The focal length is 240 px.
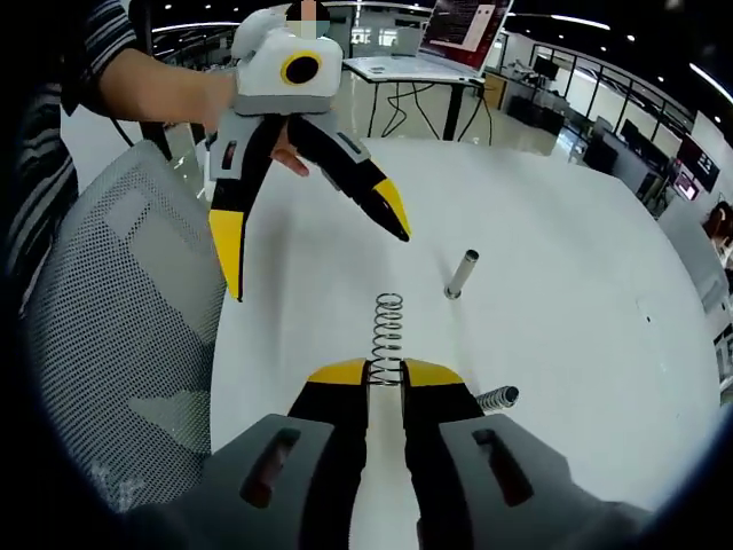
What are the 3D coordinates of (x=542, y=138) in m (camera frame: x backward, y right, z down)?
(-2.876, 2.702, -2.087)

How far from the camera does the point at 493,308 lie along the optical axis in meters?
0.23

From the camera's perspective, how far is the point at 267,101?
0.400 ft

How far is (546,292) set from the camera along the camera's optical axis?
25.1cm

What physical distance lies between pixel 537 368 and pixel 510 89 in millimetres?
4746

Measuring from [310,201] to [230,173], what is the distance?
219 millimetres

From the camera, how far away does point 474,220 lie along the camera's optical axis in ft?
1.08

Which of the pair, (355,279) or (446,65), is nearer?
(355,279)

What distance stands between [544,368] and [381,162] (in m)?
0.41

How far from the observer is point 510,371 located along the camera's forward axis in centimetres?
18.6

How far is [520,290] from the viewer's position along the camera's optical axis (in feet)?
0.82

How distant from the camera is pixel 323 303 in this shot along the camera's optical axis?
0.740ft

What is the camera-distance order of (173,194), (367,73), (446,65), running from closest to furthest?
1. (173,194)
2. (367,73)
3. (446,65)

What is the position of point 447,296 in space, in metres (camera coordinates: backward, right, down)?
(-0.240, 0.072, 0.031)

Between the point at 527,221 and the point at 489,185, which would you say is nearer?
the point at 527,221

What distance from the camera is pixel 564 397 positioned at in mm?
162

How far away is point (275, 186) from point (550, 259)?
1.452 feet
